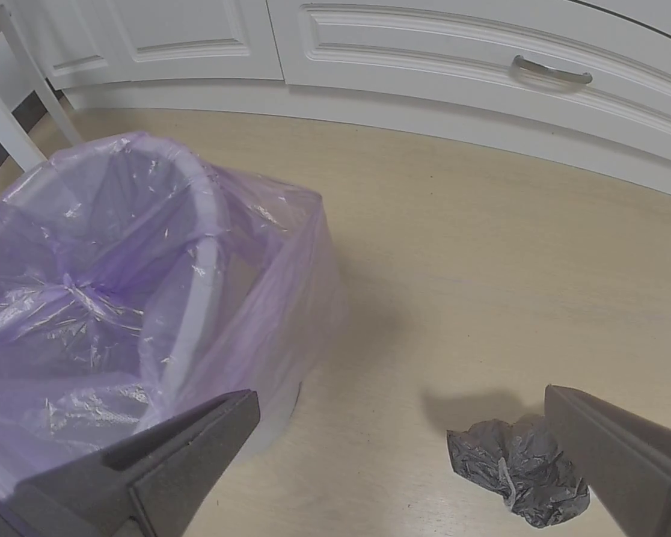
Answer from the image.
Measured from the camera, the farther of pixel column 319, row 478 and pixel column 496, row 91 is pixel column 496, row 91.
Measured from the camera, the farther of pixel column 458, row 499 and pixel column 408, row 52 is pixel column 408, row 52.
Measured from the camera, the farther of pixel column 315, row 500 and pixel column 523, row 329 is pixel column 523, row 329.
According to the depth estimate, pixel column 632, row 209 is 36 centimetres from the camera.
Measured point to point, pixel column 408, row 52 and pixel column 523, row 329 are 39 centimetres apart.
